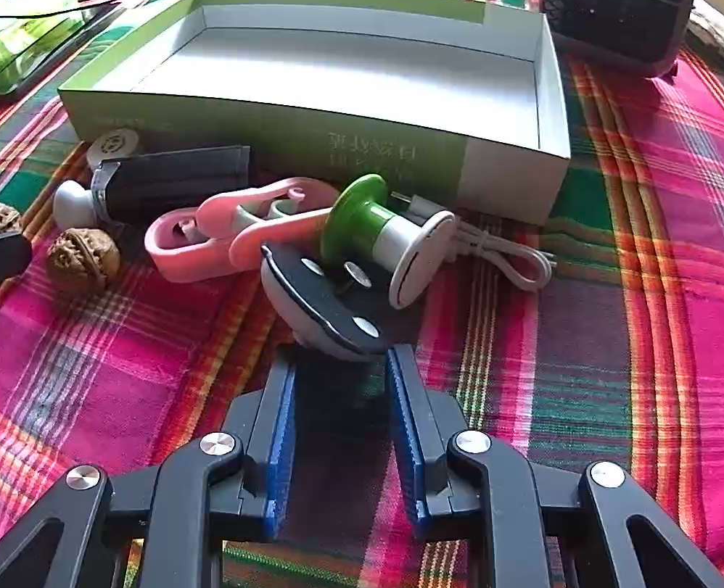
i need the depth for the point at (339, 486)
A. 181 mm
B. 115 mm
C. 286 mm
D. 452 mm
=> B
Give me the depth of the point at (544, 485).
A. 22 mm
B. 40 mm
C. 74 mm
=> C
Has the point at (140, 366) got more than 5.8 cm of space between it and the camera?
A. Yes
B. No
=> A
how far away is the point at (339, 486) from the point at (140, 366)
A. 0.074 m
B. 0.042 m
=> A
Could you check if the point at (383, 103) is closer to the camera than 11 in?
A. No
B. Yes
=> B
